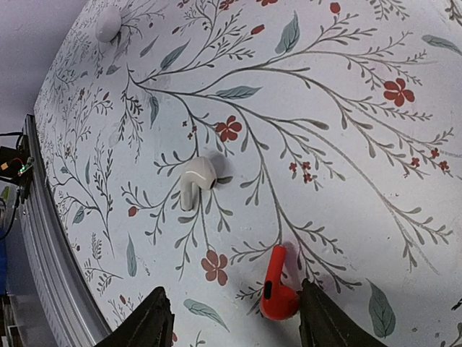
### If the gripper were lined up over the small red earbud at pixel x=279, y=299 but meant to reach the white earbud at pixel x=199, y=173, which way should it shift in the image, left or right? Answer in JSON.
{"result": "left"}

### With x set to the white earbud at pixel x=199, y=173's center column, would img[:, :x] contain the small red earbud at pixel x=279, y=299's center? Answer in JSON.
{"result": "no"}

